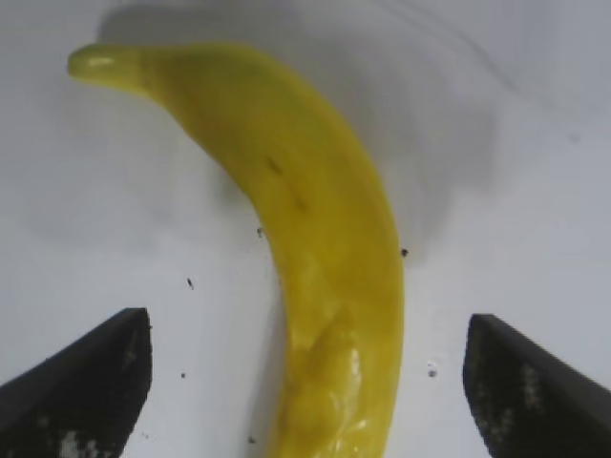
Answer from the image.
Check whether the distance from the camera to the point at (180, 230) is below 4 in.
Nope.

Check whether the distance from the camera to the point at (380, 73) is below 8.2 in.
Yep.

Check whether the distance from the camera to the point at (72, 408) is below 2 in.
Nope.

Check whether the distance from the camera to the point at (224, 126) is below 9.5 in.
Yep.

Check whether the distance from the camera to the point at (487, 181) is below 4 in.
Nope.

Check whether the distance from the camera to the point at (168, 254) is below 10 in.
Yep.

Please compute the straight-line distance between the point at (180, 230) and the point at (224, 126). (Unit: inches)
2.2

